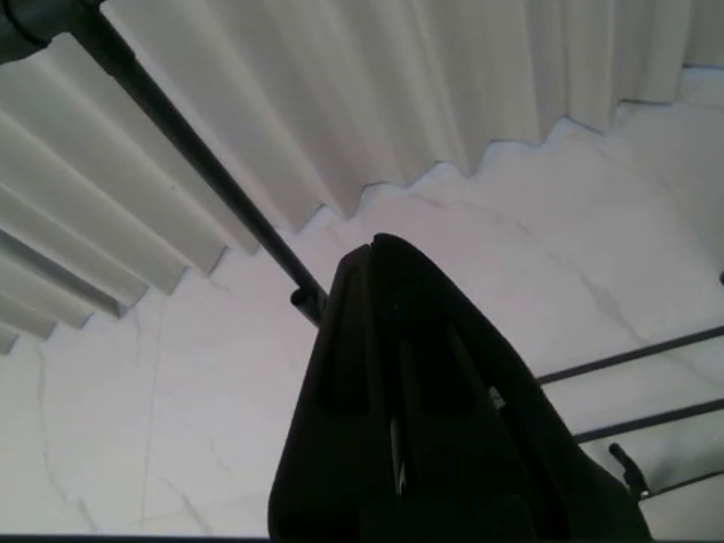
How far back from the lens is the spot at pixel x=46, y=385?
167.2 centimeters.
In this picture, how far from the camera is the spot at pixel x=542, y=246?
132.6 centimeters.
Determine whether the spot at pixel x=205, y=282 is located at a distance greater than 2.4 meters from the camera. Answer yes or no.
No.
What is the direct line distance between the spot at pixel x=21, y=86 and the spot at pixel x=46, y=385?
109.8 centimeters.
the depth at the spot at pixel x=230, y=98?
118.3 centimeters.
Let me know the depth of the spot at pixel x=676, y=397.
104.8 centimeters.
